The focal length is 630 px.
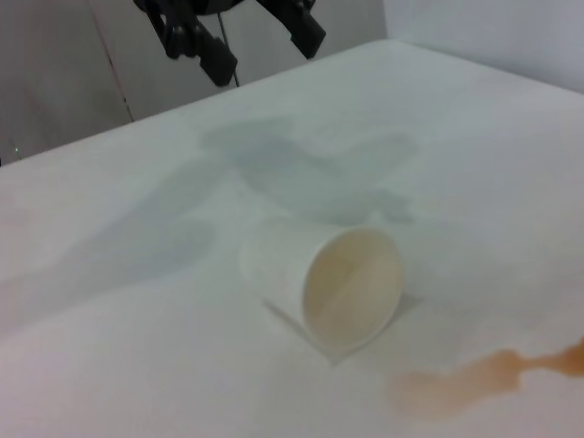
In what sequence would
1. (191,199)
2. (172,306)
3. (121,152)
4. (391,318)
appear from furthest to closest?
(121,152) → (191,199) → (172,306) → (391,318)

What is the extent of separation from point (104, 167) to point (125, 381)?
0.344 metres

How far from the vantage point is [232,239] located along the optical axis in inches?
19.84

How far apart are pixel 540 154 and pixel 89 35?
1863 mm

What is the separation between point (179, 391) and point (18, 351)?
13.4 centimetres

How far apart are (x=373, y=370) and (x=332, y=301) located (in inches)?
1.93

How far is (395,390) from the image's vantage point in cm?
33.9

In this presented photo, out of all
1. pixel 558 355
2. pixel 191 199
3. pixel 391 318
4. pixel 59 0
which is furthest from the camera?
pixel 59 0

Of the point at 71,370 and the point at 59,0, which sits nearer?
the point at 71,370

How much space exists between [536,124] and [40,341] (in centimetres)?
44.6

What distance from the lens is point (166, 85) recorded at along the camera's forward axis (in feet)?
7.290

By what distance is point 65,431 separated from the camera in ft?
1.180

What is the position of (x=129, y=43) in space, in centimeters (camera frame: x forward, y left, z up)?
(212.7, 53.7, 58.2)

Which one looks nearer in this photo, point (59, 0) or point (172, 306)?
point (172, 306)

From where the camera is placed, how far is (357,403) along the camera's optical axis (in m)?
0.336

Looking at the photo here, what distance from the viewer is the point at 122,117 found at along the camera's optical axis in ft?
7.357

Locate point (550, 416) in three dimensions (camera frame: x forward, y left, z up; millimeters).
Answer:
(307, -125, -96)

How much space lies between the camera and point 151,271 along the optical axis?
0.485 m

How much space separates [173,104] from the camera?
88.92 inches

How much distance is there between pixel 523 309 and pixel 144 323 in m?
0.243

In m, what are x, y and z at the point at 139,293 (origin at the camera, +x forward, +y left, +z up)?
(0.463, 0.110, -0.054)

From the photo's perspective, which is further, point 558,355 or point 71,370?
point 71,370

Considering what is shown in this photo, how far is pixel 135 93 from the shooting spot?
7.276 feet
